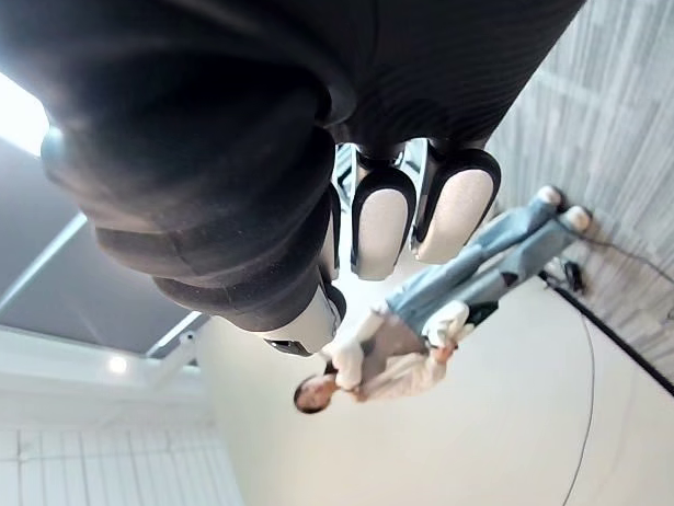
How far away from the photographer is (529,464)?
1.604m

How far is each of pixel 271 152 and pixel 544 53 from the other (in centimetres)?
6.7

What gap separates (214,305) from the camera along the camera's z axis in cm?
7.4

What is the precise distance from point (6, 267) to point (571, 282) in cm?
301.4

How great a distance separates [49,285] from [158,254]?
92.97 inches

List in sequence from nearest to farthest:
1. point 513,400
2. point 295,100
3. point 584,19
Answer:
point 295,100 < point 584,19 < point 513,400

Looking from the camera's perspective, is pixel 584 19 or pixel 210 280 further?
pixel 584 19

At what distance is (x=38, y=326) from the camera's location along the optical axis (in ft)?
6.473

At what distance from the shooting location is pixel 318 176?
0.214 ft

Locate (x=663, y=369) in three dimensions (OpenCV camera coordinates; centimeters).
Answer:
(151.5, 54.2, 149.7)

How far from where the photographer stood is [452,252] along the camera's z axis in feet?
0.384

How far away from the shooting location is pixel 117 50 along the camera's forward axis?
1.60 inches

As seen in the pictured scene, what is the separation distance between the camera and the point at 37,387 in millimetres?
1762

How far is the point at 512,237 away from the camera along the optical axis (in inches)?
55.07

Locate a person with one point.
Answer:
(402, 344)

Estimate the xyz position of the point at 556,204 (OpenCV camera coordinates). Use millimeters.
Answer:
(939, -208, 1435)

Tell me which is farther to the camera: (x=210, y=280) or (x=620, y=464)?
(x=620, y=464)

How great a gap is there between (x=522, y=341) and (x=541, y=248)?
2.434 feet
